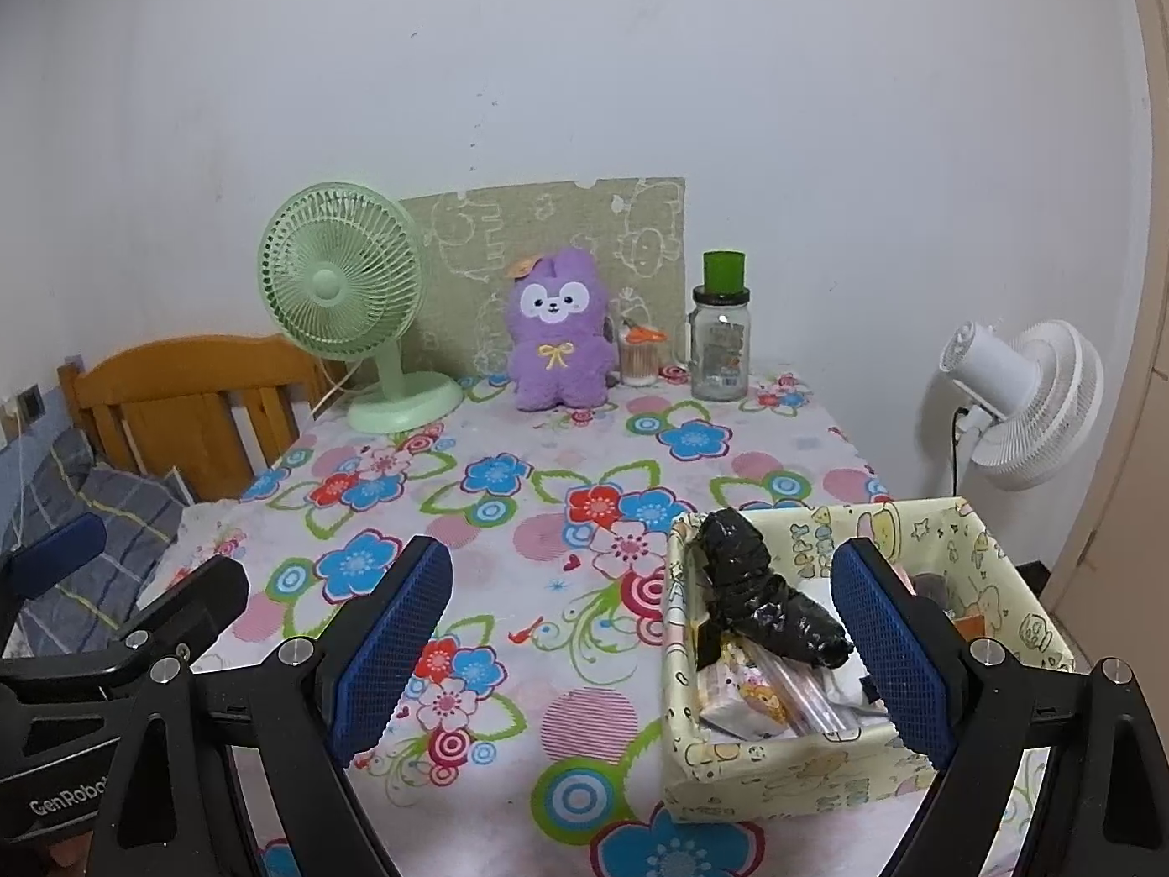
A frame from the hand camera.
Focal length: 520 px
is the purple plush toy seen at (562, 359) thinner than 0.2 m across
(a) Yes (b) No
a
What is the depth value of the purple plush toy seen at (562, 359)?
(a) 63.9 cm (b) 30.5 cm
a
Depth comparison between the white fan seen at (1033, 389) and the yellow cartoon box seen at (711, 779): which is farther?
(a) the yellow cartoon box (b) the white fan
b
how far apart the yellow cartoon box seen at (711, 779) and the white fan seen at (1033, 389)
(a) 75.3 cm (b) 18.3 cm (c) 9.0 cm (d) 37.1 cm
a
